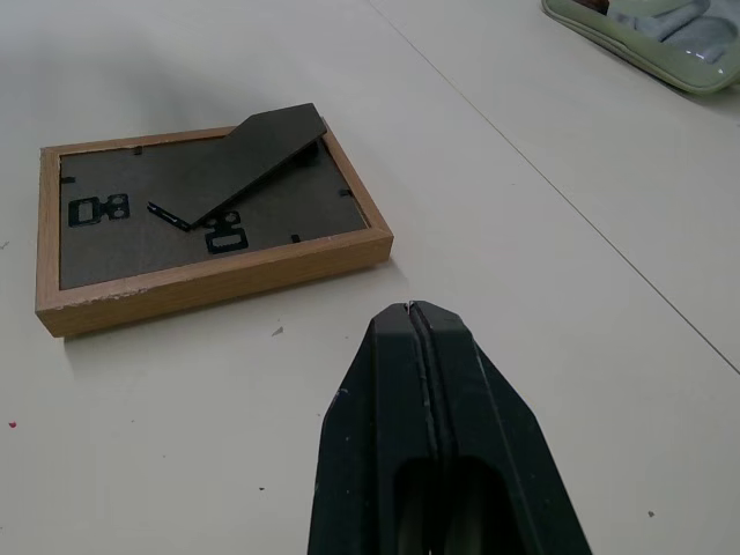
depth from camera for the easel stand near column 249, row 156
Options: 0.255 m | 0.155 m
0.255 m
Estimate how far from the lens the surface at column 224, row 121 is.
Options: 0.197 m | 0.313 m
0.313 m
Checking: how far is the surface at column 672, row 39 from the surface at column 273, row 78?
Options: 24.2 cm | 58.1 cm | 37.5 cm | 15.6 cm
37.5 cm
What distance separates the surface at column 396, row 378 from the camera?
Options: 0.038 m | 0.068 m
0.068 m
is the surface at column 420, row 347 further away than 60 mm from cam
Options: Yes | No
Yes
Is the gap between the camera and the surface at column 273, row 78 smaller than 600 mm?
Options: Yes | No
Yes
